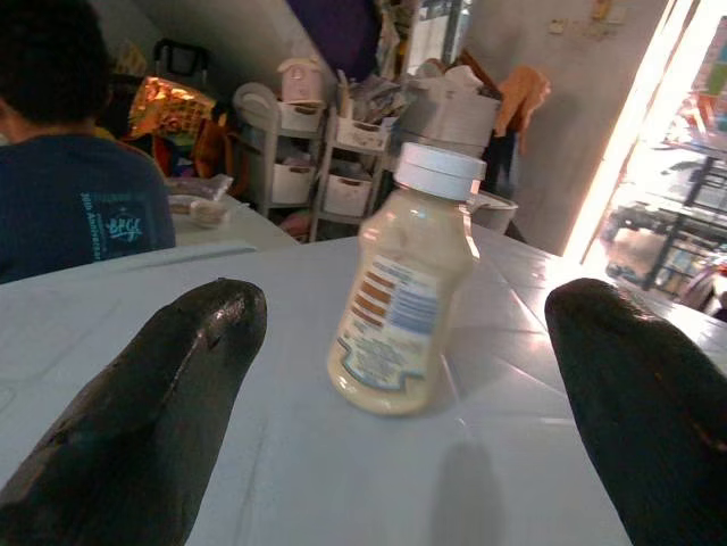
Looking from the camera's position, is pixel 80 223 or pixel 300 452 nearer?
pixel 300 452

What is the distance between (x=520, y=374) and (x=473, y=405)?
71 millimetres

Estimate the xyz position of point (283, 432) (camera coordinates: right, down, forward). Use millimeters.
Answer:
(-40, 82, 228)

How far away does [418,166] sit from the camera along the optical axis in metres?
0.21

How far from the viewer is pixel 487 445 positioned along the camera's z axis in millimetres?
252

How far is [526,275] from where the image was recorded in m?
0.57

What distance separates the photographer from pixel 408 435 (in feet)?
0.80

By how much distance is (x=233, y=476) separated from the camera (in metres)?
0.20

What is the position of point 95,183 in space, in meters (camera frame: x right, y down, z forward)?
(-0.368, -0.115, 0.629)

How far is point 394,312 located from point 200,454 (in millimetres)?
147

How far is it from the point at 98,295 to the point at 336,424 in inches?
7.29

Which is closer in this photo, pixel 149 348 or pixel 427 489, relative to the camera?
pixel 149 348

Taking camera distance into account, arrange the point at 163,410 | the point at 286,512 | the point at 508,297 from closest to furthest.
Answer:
1. the point at 163,410
2. the point at 286,512
3. the point at 508,297

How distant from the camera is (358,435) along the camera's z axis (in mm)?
237

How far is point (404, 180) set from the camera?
21.1 centimetres

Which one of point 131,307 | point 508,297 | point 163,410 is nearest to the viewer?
point 163,410

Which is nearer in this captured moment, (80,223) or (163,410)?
(163,410)

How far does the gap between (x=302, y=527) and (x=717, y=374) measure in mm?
163

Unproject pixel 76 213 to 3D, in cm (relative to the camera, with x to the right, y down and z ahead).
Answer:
(-37.4, -7.1, 59.7)

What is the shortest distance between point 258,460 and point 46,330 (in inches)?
5.95

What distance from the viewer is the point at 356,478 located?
212mm

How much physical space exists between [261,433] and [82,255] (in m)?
0.49

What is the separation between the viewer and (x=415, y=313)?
8.37 inches
